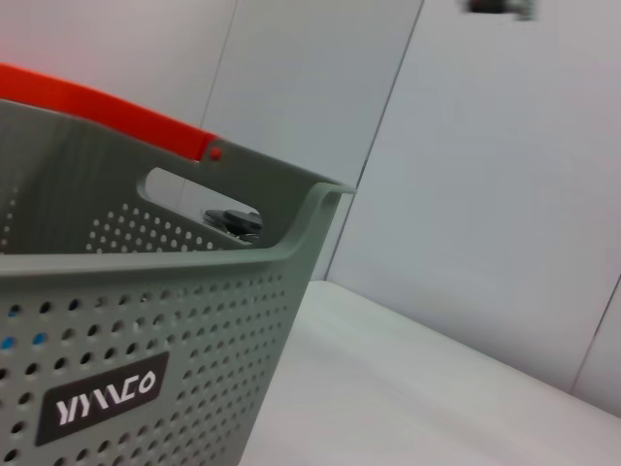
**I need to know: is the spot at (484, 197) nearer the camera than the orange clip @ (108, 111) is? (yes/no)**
No

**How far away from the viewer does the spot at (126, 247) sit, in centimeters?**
44.7 cm

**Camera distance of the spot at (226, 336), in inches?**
11.0 in

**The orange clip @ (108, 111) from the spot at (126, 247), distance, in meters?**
0.103 m

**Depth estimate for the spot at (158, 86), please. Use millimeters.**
537 mm

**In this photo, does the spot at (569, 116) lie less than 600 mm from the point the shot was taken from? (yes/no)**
No

